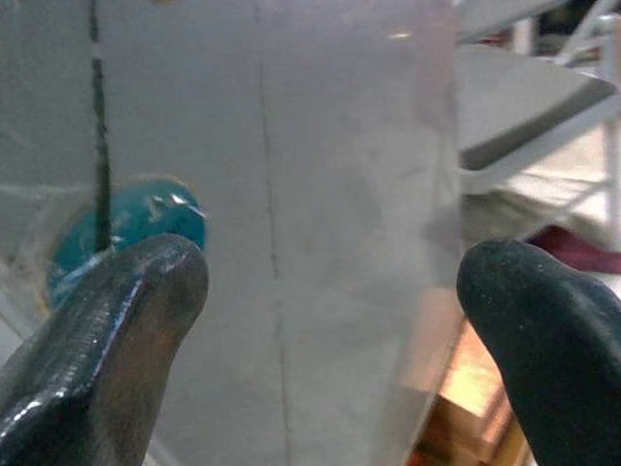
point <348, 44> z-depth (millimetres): 321
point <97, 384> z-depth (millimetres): 59
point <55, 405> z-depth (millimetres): 56
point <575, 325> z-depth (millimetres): 68
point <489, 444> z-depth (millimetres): 760
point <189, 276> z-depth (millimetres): 94
